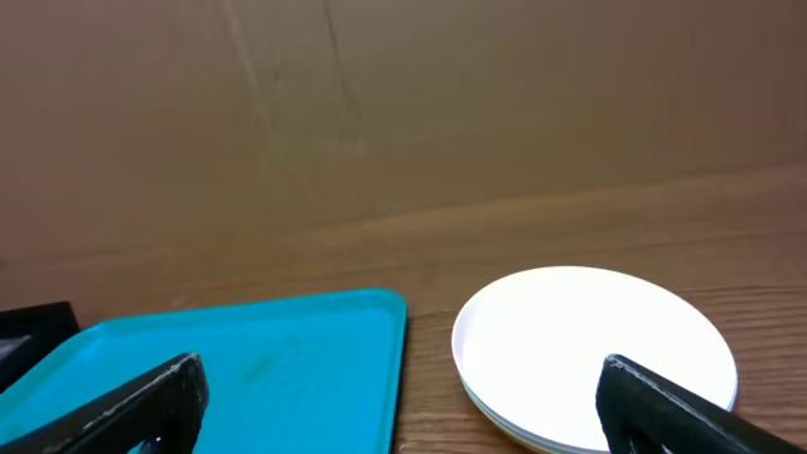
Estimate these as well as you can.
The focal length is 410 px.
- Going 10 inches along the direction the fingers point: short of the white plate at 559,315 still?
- no
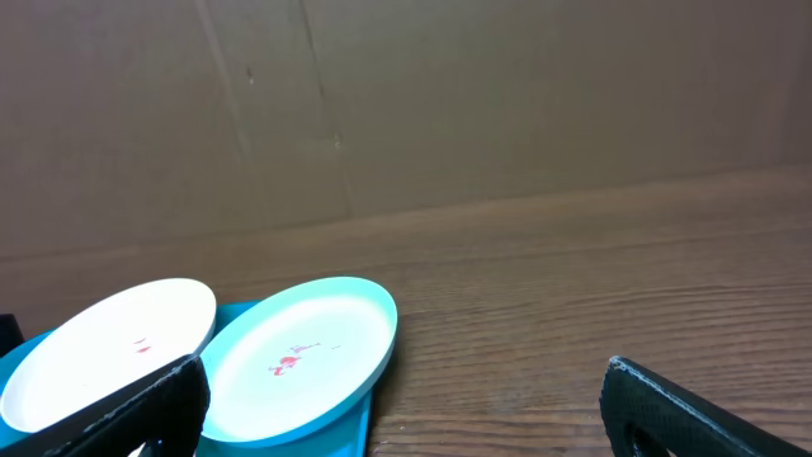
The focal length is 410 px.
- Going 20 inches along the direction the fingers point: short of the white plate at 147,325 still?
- no
